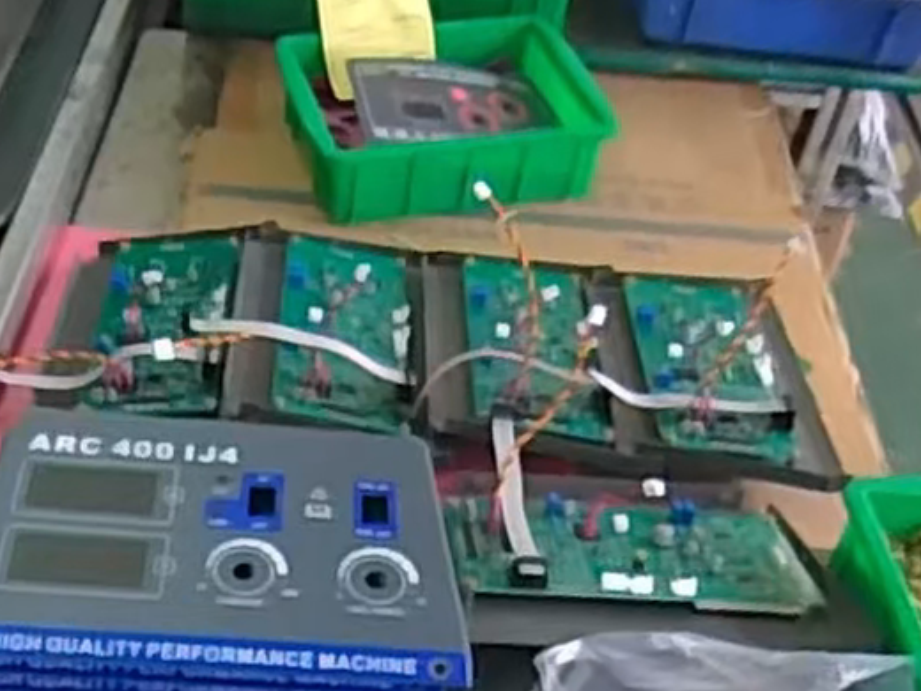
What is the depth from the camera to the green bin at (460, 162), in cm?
106.4
